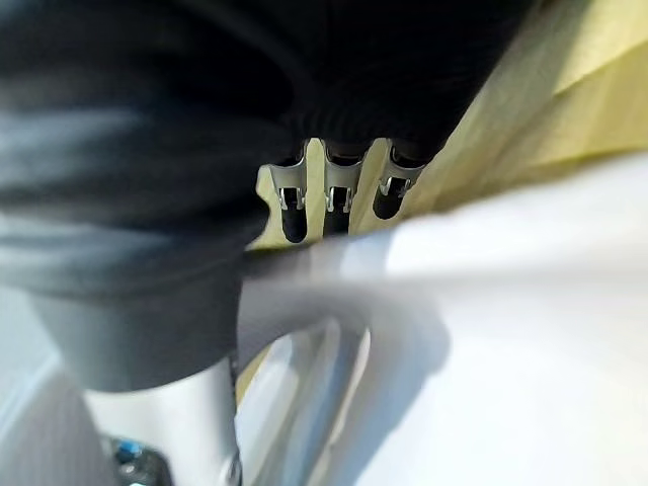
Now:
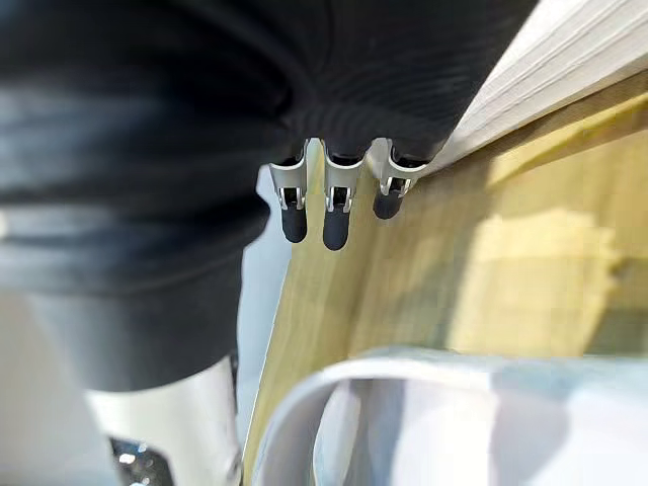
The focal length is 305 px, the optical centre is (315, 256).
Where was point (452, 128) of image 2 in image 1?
on the gripper
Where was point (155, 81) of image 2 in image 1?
on the gripper
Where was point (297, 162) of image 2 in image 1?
on the gripper
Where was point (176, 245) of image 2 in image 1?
on the gripper
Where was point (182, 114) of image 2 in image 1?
on the gripper
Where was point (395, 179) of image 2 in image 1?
on the gripper
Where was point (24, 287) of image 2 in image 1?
on the gripper
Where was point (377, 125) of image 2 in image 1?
on the gripper
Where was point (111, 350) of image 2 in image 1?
on the gripper
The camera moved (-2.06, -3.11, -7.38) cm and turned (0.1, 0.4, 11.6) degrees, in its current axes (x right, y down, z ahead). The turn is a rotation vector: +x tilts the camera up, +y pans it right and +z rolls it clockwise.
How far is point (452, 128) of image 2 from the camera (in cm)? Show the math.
Same point in image 1: it moves with the camera, so can't triangulate
Estimated depth ≈ 7.5 cm
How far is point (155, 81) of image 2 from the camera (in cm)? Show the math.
Same point in image 1: it moves with the camera, so can't triangulate
Estimated depth ≈ 3.7 cm
